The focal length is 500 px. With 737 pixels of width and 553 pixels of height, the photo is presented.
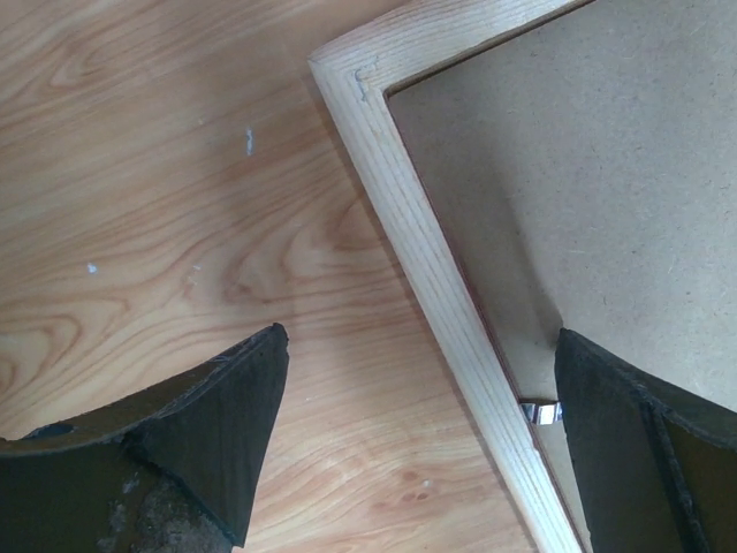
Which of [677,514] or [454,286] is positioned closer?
[677,514]

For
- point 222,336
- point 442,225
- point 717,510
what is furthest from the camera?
point 222,336

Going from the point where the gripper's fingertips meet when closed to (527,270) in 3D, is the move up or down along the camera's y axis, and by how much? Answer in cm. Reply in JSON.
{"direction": "up", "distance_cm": 2.1}

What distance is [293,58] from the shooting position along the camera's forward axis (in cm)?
13.2

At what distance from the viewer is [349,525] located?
0.197 meters

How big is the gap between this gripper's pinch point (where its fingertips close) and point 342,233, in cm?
3.9

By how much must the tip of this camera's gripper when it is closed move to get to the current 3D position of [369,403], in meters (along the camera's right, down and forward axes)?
(-0.015, 0.025, 0.025)

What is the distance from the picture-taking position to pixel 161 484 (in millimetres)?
80

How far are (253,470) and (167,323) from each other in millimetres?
65

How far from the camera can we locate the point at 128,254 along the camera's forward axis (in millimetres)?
157

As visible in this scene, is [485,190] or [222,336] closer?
[485,190]

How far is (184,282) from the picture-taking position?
160mm

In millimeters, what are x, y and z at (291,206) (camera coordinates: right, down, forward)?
(-22, -20, 147)

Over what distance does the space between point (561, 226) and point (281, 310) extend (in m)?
0.089

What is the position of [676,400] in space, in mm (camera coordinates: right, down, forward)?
(57, 23, 86)

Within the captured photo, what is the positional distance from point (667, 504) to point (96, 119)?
160 millimetres

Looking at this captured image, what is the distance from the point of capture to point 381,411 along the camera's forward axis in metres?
0.174

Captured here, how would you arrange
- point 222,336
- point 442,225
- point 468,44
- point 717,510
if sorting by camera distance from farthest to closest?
point 222,336 → point 442,225 → point 468,44 → point 717,510

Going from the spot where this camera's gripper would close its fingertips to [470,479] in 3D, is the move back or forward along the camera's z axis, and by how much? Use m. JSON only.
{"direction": "forward", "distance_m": 0.036}

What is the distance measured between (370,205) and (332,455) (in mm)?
95

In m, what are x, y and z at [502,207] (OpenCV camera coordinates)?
(0.038, -0.019, 0.136)

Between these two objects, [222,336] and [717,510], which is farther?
[222,336]

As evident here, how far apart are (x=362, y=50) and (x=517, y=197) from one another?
5.6 cm

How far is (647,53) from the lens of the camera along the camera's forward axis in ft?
0.384

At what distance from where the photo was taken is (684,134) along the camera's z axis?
0.403ft

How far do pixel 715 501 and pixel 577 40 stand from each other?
0.344ft

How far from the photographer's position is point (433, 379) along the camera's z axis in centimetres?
16.7
